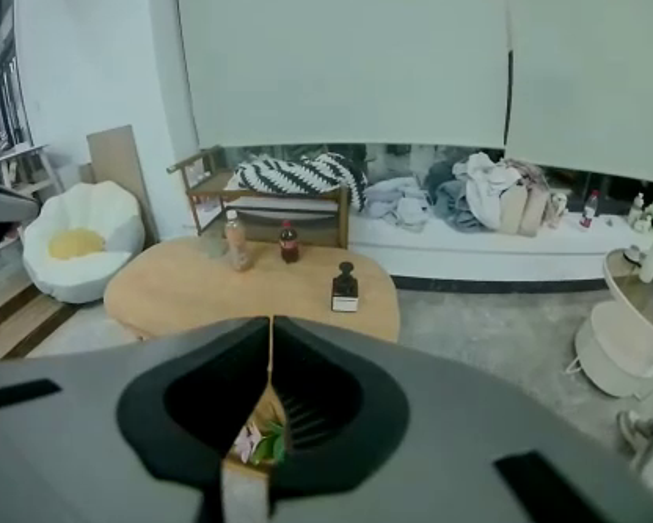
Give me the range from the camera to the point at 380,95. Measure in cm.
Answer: 94.2 centimeters
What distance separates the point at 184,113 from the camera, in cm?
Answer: 104.6 centimeters
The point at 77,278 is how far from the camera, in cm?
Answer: 90.2 centimeters
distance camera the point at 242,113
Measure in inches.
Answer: 42.2 inches
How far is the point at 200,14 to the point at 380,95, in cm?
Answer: 110.5 centimeters
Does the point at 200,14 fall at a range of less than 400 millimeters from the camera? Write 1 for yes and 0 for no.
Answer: 0
